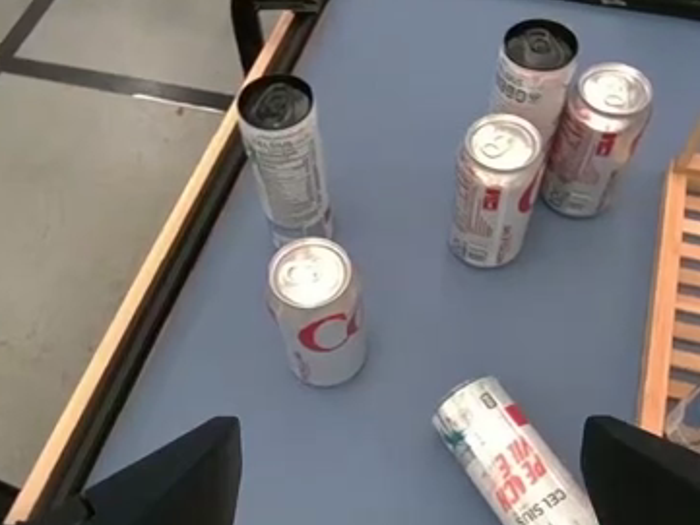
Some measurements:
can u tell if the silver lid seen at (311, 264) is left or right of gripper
Left, as far as I can tell.
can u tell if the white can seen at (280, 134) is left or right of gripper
Left, as far as I can tell.
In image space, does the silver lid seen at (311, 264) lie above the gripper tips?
Yes.
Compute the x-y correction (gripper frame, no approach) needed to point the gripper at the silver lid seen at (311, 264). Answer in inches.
You'd move 2 in left and 2 in down.
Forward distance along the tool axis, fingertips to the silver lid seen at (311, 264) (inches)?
About 12 in.
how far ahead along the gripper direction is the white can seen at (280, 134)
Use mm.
It's 351 mm.
